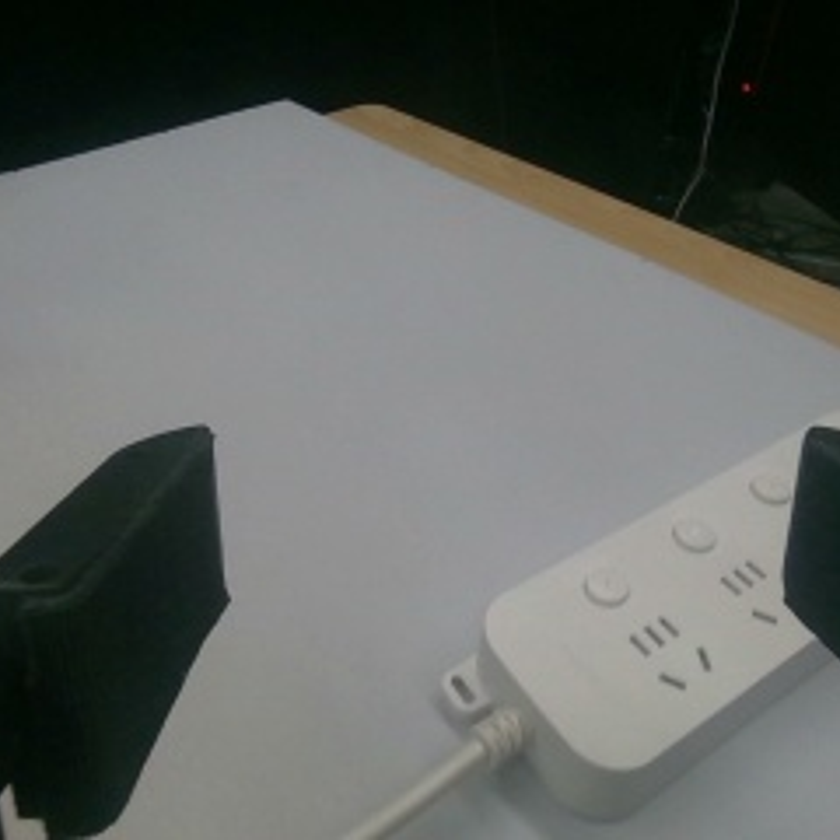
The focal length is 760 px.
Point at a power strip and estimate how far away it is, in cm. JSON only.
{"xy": [649, 642], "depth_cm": 23.2}
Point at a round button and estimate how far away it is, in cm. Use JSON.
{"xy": [694, 533], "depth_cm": 26.3}
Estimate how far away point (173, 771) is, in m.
0.230
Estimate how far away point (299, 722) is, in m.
0.243
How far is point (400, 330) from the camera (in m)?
0.415
